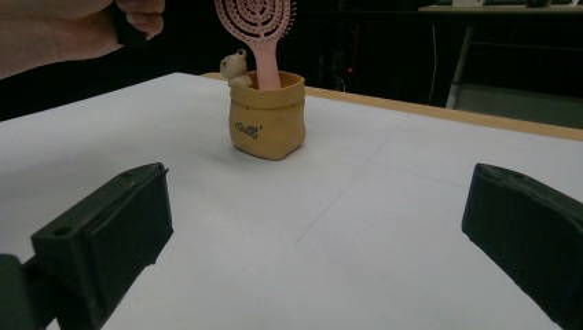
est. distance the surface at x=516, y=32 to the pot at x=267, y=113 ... 154.6 centimeters
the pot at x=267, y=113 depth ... 29.1 centimeters
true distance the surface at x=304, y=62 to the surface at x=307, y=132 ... 138.8 centimeters
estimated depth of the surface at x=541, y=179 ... 26.8 centimeters
